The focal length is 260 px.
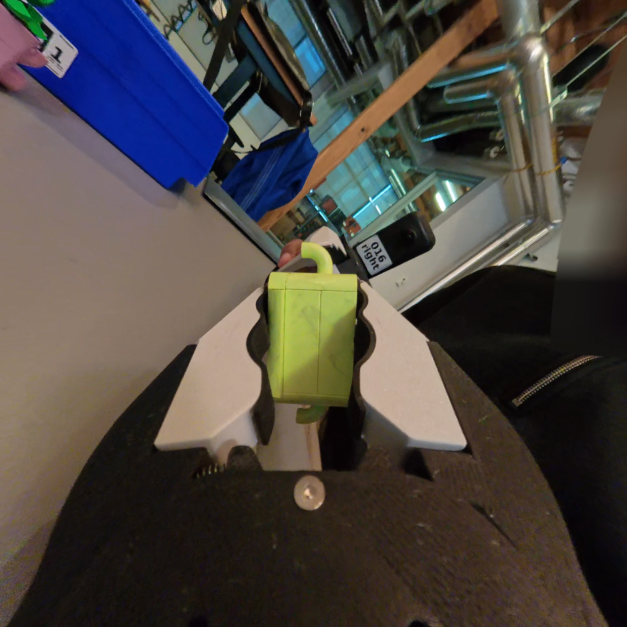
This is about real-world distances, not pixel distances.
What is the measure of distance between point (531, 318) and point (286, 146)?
6.041ft

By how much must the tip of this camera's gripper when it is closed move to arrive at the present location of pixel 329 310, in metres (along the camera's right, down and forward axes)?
(0.007, 0.013, -0.034)

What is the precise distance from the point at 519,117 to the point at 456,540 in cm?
314.7

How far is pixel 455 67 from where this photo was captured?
2.30m

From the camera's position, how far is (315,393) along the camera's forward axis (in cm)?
12.3

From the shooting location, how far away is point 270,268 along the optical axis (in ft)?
1.49

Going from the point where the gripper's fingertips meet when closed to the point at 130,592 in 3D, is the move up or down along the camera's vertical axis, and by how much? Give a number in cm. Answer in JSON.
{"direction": "down", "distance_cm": 5.6}

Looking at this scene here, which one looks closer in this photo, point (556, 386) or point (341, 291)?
point (341, 291)

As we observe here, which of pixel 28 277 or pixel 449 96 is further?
pixel 449 96

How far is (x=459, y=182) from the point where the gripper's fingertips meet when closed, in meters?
3.96

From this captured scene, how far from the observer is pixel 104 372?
0.12 metres

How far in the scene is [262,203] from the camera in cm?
187.8

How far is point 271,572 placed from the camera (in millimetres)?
41

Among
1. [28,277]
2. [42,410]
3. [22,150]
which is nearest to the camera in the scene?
[42,410]

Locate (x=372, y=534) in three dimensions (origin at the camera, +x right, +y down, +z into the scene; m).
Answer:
(0.010, 0.038, 0.045)

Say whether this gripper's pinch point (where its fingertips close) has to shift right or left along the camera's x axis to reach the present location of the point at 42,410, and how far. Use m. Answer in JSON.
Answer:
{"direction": "left", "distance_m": 0.100}

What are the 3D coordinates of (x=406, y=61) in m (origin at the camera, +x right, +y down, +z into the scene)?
(1.090, -2.945, 3.075)

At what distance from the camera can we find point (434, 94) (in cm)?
322.4

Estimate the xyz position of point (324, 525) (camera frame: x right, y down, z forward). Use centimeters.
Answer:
(0.2, 3.7, 4.6)

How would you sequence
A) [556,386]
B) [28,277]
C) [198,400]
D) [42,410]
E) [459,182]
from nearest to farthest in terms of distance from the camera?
[198,400] < [42,410] < [28,277] < [556,386] < [459,182]

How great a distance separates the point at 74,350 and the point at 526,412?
12.31 inches

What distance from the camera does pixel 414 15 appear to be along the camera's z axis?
2.73m

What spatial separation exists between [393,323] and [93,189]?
9.61 inches

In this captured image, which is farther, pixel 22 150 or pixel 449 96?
pixel 449 96

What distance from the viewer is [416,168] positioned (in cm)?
418.1

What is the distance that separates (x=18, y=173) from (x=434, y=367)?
24.5 cm

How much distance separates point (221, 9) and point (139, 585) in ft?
6.51
